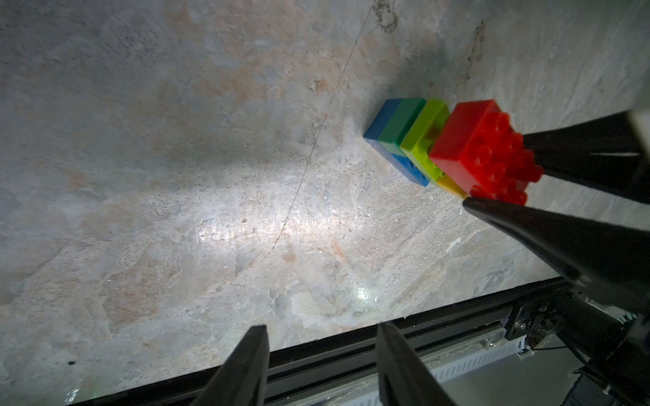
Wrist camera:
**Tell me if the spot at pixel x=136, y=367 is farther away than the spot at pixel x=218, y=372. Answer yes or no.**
Yes

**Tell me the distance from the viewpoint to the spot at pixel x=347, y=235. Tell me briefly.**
Looks like 20.0cm.

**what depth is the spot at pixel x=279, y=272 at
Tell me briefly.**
18.9cm.

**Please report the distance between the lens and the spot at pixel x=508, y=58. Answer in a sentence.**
It's 19.2cm away.

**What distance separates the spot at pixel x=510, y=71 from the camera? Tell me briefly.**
Looks like 19.7cm.

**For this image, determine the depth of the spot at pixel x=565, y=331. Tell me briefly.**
Somewhere near 34.2cm.

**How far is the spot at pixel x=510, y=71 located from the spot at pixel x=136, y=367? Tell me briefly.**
Looks like 38.1cm.

